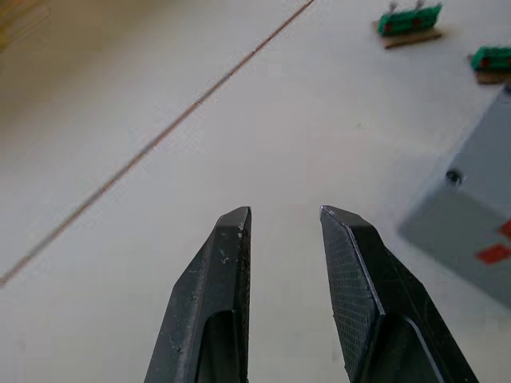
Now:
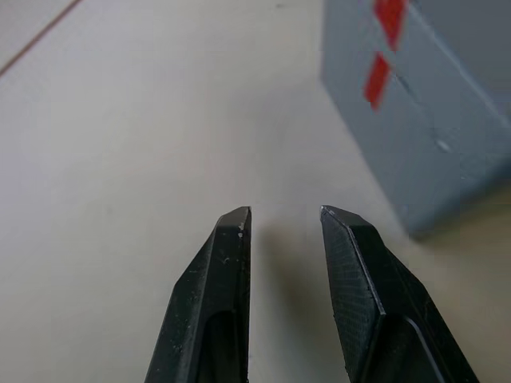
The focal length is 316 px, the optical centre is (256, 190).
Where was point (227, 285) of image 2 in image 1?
on the gripper
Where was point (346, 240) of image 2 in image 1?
on the gripper
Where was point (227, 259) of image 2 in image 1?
on the gripper
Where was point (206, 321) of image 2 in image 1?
on the gripper
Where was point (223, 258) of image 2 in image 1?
on the gripper
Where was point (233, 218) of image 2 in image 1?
on the gripper
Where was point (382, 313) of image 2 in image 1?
on the gripper
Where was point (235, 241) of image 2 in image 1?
on the gripper
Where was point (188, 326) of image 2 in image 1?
on the gripper
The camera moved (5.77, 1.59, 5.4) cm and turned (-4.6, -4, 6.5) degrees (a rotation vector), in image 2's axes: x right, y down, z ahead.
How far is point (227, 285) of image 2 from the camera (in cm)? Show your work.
Same point in image 1: it moves with the camera, so can't triangulate
Depth ~ 6.2 cm
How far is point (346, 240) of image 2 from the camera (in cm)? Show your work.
Same point in image 1: it moves with the camera, so can't triangulate
Depth ~ 7.3 cm
